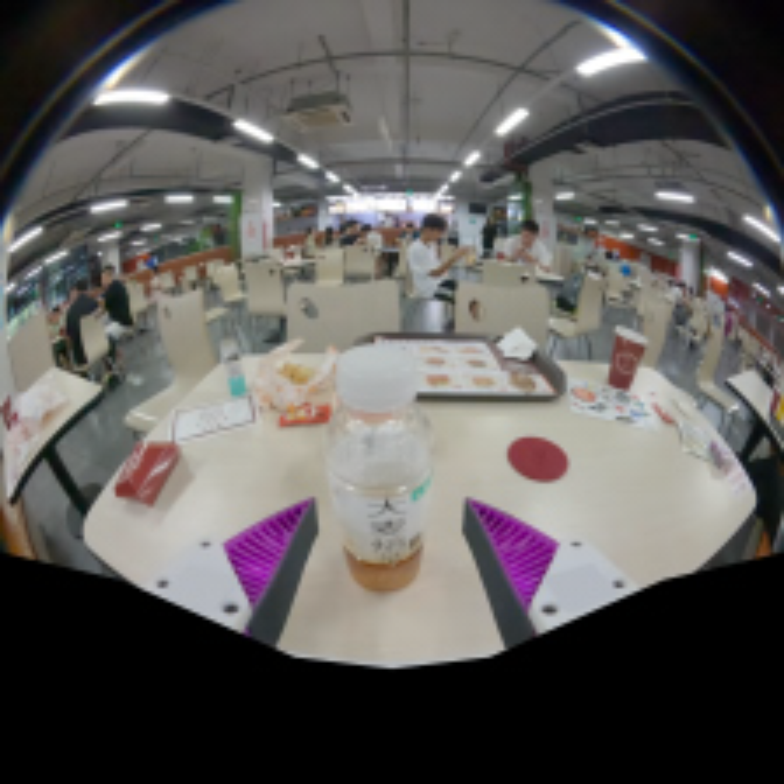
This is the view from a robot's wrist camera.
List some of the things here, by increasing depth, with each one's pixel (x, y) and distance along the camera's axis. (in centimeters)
- clear plastic bottle: [376, 439]; 15.2 cm
- red food box: [152, 463]; 29.7 cm
- dark red coaster: [537, 460]; 37.2 cm
- crumpled food wrapper: [271, 386]; 46.4 cm
- red sauce packet: [302, 414]; 47.1 cm
- red paper cup: [628, 344]; 49.1 cm
- clear plastic bottle: [232, 358]; 50.5 cm
- white crumpled napkin: [519, 344]; 66.5 cm
- beige chair: [481, 309]; 87.7 cm
- beige chair: [320, 316]; 89.4 cm
- beige chair: [180, 320]; 108.2 cm
- beige chair: [495, 274]; 175.4 cm
- beige chair: [586, 320]; 178.9 cm
- beige chair: [264, 281]; 205.4 cm
- beige chair: [327, 271]; 347.0 cm
- beige chair: [358, 260]; 365.5 cm

